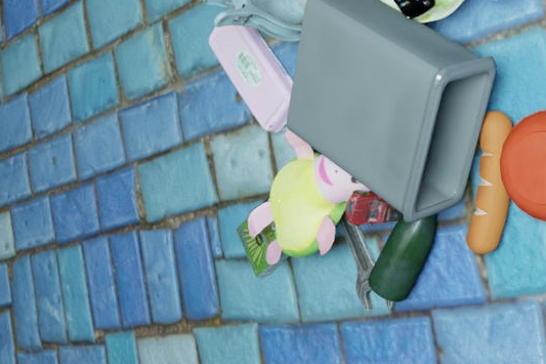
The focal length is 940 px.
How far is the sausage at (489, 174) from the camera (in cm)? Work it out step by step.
Edges: (501, 111), (483, 254)
Actual size ≈ 16.3 cm
Apparent size = √((501 - 483)² + (254 - 111)²) = 144 px
Distance from the camera = focal length · actual size / apparent size = 940 · 16.3 / 144 = 106.4 cm
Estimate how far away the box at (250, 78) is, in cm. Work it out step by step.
Edges: (217, 25), (284, 128)
Actual size ≈ 17.6 cm
Apparent size = √((284 - 217)² + (128 - 25)²) = 123 px
Distance from the camera = focal length · actual size / apparent size = 940 · 17.6 / 123 = 134.5 cm
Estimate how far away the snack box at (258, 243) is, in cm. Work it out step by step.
Edges: (248, 217), (270, 273)
Actual size ≈ 8.7 cm
Apparent size = √((270 - 248)² + (273 - 217)²) = 60 px
Distance from the camera = focal length · actual size / apparent size = 940 · 8.7 / 60 = 136.3 cm
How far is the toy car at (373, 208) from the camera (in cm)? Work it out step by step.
Edges: (345, 216), (401, 215)
Actual size ≈ 6.9 cm
Apparent size = √((401 - 345)² + (216 - 215)²) = 56 px
Distance from the camera = focal length · actual size / apparent size = 940 · 6.9 / 56 = 115.8 cm
